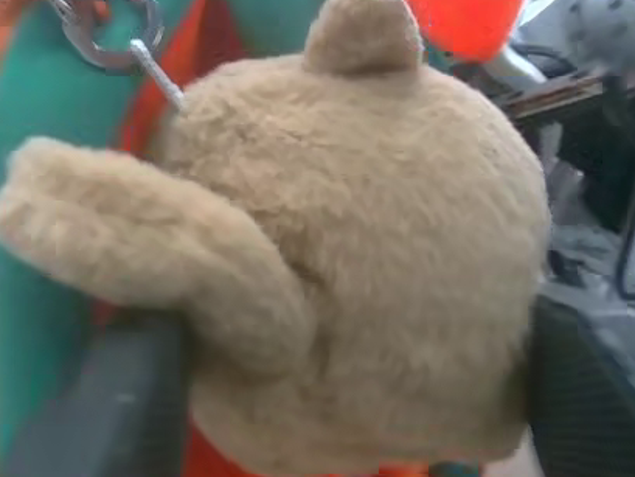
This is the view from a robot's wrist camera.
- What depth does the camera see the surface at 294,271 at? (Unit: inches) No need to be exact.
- About 3in.
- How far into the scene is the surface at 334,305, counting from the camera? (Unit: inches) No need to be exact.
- Roughly 3in.
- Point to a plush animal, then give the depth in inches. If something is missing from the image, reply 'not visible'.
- 356,268, 3in
